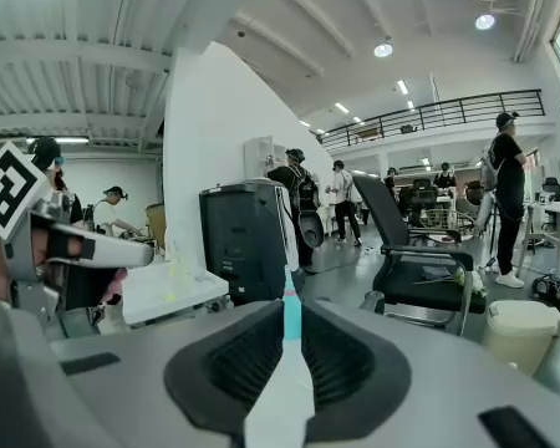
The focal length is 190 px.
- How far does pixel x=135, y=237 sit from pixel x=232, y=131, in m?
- The actual distance between pixel x=232, y=131 and pixel x=135, y=237 is close to 2.01 meters.
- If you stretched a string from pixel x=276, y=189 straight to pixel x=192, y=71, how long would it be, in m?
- Going straight from pixel x=276, y=189 to pixel x=192, y=71 covers 1.35 meters.
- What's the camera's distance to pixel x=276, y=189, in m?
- In this image, the depth of pixel x=276, y=189 is roughly 1.53 meters.
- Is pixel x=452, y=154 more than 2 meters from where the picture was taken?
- yep
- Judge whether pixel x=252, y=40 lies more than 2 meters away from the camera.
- yep
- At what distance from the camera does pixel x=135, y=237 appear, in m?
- The camera depth at pixel x=135, y=237 is 2.24 meters.
